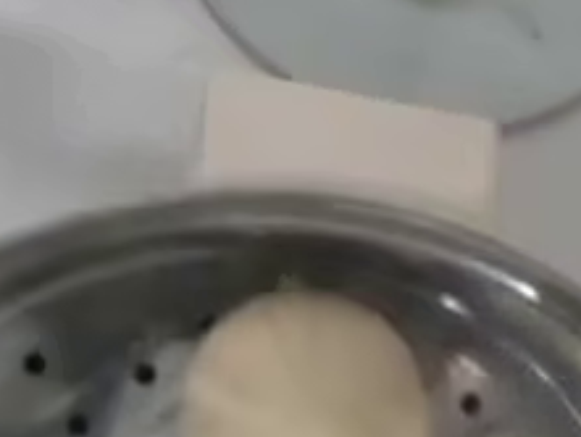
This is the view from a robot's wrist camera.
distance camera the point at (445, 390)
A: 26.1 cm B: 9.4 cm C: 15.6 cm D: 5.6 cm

A

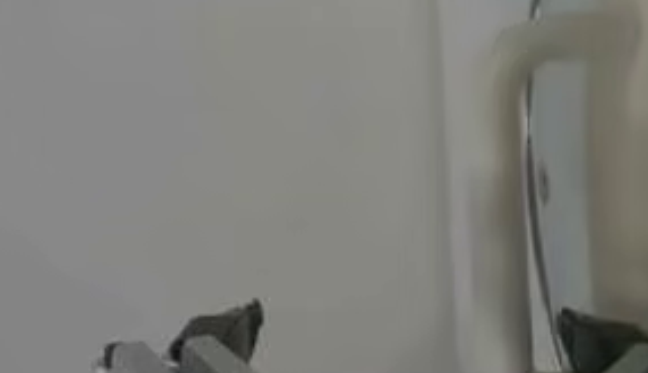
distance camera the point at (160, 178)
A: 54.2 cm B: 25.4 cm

A

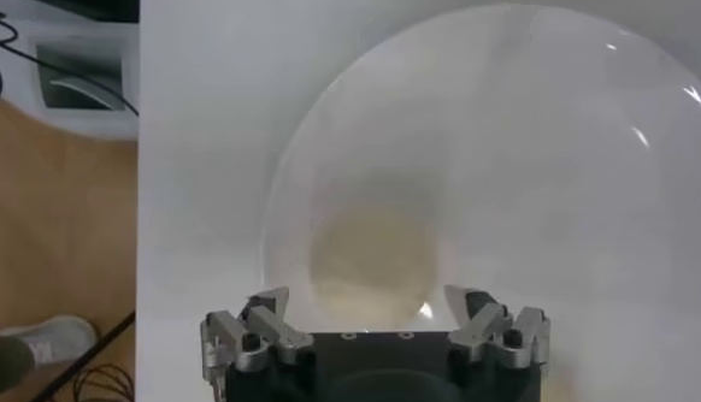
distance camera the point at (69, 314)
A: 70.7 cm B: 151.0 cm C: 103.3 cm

C

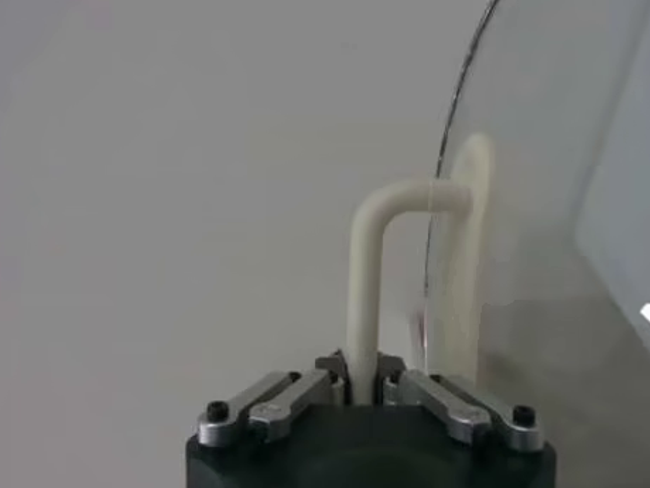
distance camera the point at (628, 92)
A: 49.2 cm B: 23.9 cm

A

